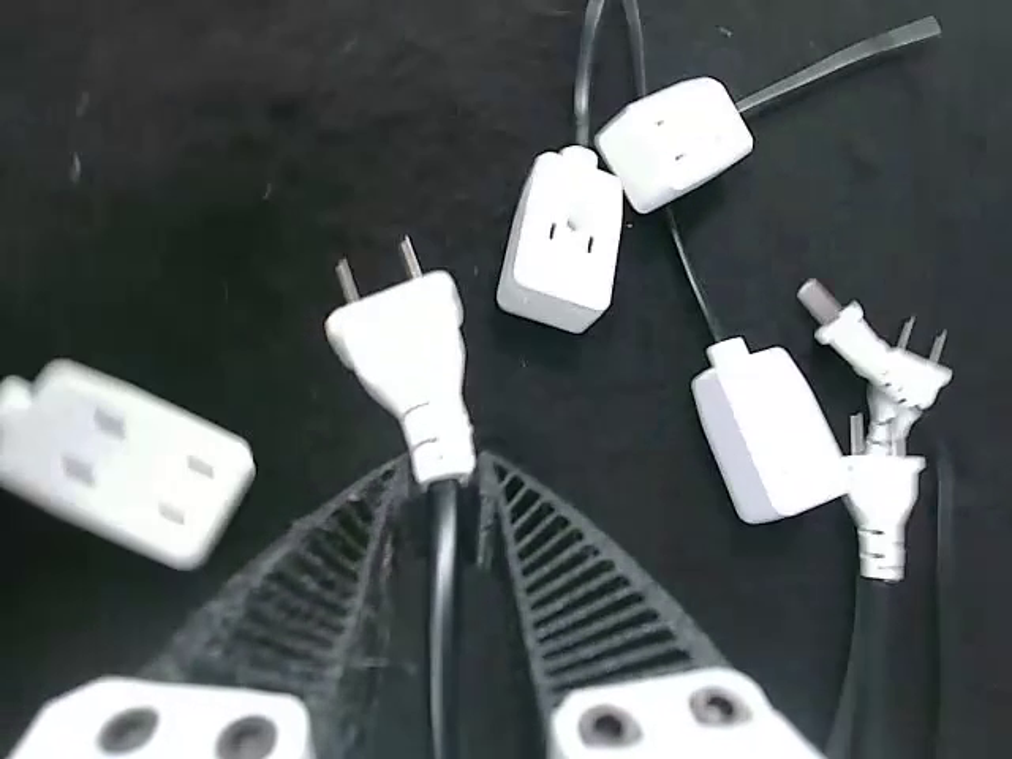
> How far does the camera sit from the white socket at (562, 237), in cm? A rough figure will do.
20 centimeters
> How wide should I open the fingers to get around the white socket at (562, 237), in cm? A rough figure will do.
3 centimeters
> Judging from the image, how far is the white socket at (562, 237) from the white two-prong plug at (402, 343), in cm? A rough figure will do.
9 centimeters
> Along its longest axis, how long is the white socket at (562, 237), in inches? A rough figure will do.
2 inches
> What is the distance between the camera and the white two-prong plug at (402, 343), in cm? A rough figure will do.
12 centimeters
